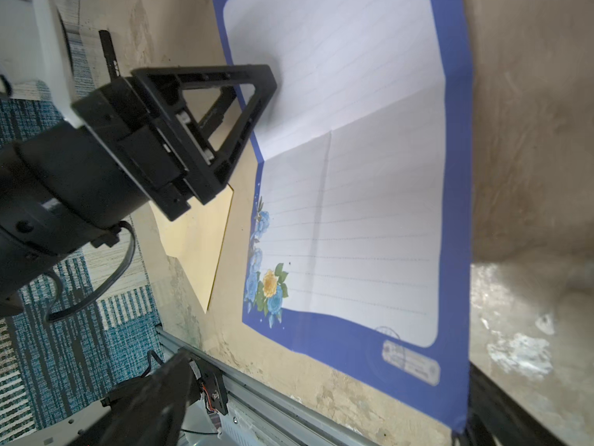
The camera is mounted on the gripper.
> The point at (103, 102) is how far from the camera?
Roughly 139 mm.
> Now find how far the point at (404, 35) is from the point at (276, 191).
Just about 133 mm.
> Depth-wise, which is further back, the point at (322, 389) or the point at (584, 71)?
Looks like the point at (322, 389).
